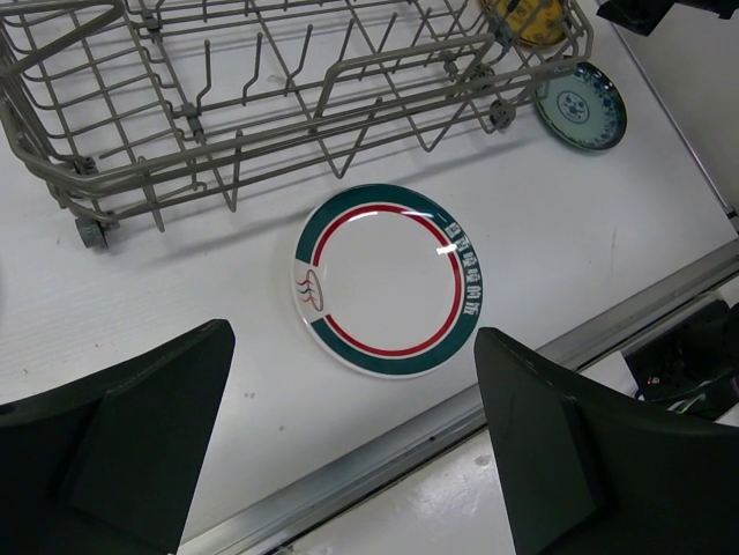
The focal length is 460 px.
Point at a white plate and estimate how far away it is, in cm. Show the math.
Location: (388, 278)
Opposite edges: (329, 200), (444, 361)
Size in pixels = √((444 - 329)² + (361 - 200)²) = 198 px
Real size ≈ 19.6 cm
Depth = focal length · real size / size in pixels = 460 · 19.6 / 198 = 45.5 cm
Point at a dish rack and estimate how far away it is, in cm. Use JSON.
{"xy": [117, 115], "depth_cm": 41.4}
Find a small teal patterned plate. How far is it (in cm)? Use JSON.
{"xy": [583, 109], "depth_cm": 62.8}
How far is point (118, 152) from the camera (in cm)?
40.4
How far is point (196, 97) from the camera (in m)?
0.431
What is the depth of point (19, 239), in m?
0.377
